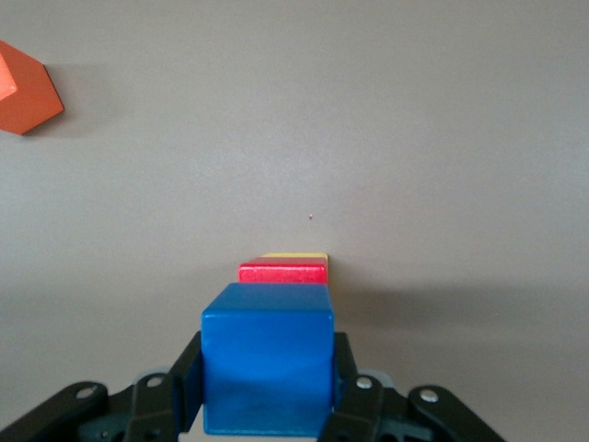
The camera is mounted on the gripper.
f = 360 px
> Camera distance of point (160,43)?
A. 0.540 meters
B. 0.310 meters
B
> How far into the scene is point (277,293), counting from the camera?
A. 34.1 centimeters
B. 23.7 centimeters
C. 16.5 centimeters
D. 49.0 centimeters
C
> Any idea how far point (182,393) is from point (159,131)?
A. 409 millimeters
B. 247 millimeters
B
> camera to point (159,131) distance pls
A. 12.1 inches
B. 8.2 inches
A
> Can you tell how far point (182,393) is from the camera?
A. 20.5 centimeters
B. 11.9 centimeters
B
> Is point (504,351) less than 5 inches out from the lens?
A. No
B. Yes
A
